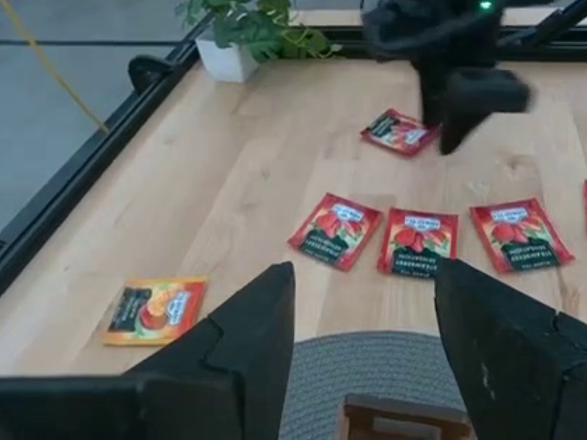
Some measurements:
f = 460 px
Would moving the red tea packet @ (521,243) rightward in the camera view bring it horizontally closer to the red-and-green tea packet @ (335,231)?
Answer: no
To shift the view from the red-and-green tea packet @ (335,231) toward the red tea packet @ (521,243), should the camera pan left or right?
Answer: right
